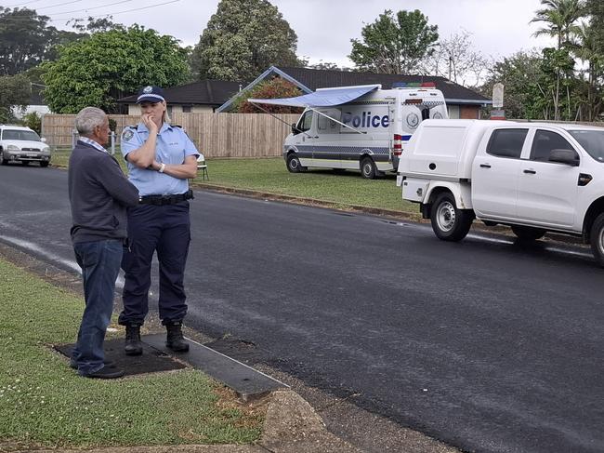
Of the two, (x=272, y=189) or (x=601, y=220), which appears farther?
(x=272, y=189)

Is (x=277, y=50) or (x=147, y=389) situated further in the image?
(x=277, y=50)

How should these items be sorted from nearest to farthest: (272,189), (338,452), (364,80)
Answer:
1. (338,452)
2. (272,189)
3. (364,80)

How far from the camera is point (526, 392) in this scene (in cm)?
601

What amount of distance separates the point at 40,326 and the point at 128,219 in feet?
5.02

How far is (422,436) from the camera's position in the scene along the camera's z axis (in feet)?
17.3

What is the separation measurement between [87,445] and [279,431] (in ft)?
3.51

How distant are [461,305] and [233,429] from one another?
433 centimetres

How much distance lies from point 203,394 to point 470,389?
6.22ft

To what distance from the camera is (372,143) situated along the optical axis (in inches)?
1037

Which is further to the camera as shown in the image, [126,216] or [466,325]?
[466,325]

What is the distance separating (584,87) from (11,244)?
33678 mm

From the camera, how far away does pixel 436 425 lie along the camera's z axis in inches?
214

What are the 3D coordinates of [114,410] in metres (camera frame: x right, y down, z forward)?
(-1.08, 1.07, 5.07)

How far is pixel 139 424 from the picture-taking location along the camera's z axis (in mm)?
4879

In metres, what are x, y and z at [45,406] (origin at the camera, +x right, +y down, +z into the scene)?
(-1.49, 1.04, 5.07)

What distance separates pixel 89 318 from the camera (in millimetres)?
5906

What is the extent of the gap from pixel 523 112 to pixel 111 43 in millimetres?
26153

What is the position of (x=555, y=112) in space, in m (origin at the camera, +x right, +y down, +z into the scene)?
(12.01, -5.42, 41.53)

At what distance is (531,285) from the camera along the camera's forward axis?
391 inches

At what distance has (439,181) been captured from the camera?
13.7 meters

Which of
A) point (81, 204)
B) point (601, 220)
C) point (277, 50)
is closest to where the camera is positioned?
point (81, 204)

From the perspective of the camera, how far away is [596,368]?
21.5 feet
